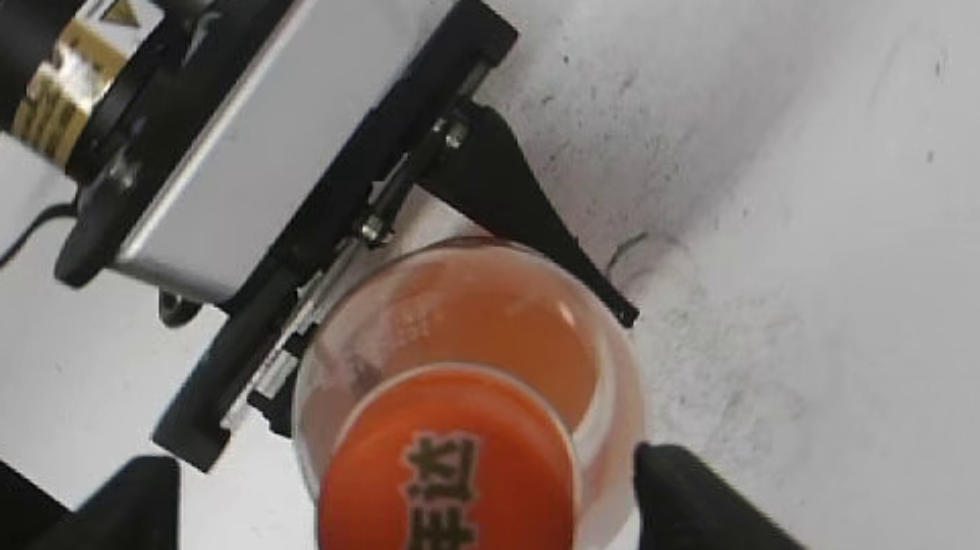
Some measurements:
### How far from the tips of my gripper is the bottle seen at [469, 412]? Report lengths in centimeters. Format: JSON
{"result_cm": 2.2}

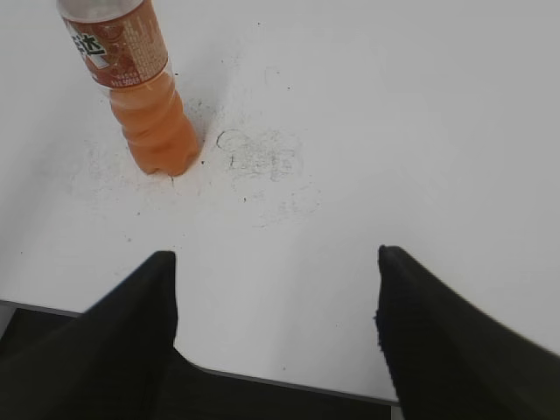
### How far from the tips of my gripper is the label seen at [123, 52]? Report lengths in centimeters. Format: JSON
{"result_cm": 22.0}

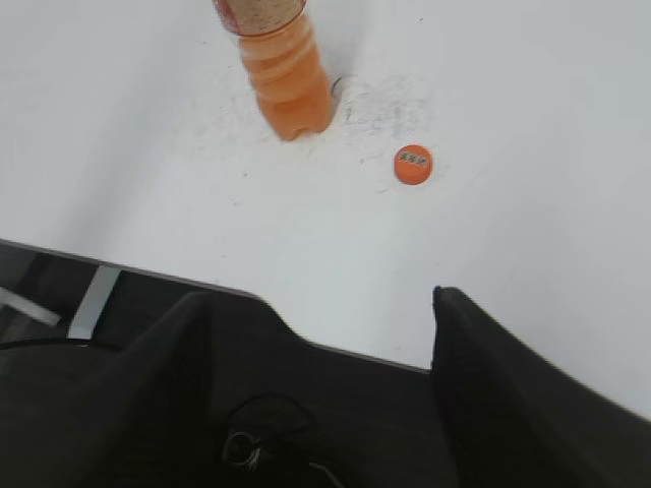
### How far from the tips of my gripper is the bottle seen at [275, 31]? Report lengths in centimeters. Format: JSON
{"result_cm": 24.0}

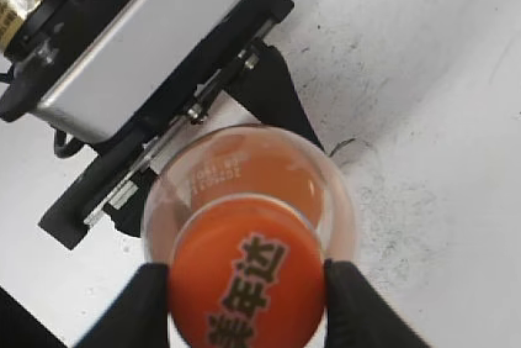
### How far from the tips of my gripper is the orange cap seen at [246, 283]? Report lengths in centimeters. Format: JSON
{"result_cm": 2.0}

